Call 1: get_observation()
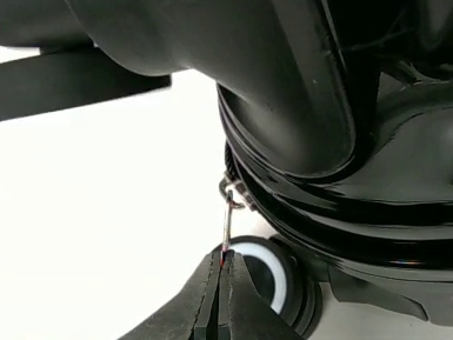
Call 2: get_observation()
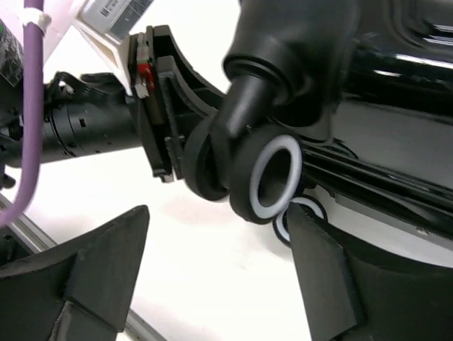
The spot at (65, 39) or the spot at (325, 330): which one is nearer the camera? The spot at (325, 330).
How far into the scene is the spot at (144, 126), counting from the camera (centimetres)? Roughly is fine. 20cm.
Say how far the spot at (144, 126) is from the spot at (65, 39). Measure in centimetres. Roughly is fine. 60cm.
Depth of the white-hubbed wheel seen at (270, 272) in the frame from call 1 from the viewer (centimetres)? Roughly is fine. 23cm.
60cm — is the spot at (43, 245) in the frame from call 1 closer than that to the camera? Yes.
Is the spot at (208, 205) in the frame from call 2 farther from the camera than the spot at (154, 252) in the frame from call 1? Yes.
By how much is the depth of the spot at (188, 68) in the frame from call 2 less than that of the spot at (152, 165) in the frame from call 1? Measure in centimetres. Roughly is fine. 16cm.
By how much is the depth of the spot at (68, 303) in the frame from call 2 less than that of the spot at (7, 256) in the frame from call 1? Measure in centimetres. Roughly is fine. 32cm.
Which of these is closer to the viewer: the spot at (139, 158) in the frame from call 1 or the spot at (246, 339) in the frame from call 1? The spot at (246, 339) in the frame from call 1.
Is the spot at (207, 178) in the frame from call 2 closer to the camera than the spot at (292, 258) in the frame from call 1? Yes.
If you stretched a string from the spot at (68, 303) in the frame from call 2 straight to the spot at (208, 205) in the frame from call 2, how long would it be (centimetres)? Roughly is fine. 30cm.
